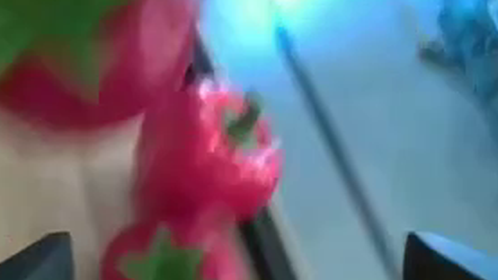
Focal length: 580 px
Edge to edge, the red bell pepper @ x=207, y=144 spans 80 mm.
